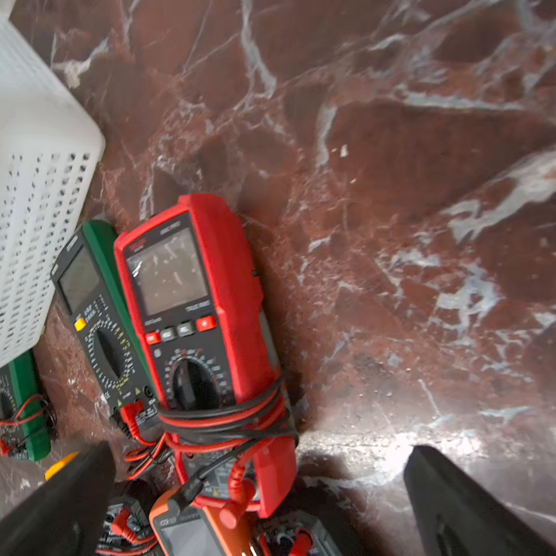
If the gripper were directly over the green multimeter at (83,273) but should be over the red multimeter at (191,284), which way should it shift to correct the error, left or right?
right

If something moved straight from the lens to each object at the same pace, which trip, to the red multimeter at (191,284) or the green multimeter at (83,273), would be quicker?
the red multimeter

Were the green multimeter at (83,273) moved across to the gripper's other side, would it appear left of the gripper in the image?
no

